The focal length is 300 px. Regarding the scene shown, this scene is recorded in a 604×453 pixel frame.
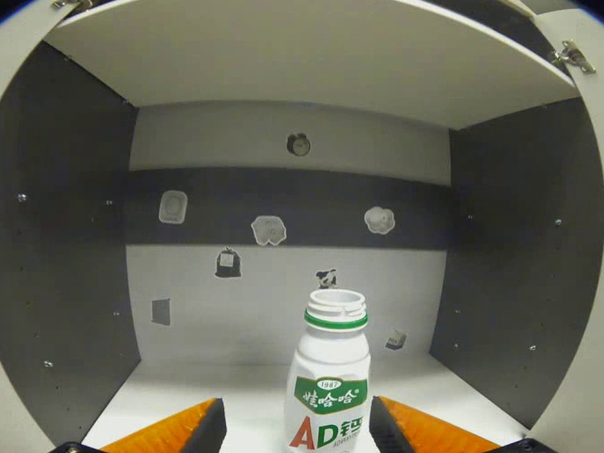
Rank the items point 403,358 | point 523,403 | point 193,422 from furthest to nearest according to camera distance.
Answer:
point 403,358, point 523,403, point 193,422

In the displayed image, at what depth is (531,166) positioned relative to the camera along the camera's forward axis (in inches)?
10.36

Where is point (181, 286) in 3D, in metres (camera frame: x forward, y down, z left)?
(0.376, 0.091, 0.172)

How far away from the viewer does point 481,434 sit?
7.87 inches

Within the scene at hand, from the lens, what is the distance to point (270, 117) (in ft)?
1.33

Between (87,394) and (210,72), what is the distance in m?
0.43

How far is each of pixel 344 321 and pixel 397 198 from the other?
0.33 metres

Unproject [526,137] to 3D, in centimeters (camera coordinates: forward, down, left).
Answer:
(26.6, -14.1, -27.6)

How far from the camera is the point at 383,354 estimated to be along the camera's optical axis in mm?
437

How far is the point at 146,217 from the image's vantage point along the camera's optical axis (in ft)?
1.20

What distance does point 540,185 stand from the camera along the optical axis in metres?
0.25

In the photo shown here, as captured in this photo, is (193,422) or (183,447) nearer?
(183,447)

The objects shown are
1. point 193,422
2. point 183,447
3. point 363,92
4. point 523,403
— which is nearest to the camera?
point 183,447

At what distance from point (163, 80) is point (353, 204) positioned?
0.33 meters

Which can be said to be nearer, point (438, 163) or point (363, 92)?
point (363, 92)

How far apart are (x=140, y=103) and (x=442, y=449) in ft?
1.69

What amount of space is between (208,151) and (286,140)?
4.42 inches

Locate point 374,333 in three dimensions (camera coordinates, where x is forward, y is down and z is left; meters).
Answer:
(0.432, 0.195, -0.121)

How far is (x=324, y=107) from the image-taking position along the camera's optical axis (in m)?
0.42

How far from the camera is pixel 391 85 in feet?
1.03

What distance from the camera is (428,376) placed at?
0.36m

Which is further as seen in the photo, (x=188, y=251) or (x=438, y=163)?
(x=438, y=163)

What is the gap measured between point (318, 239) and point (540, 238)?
297 millimetres
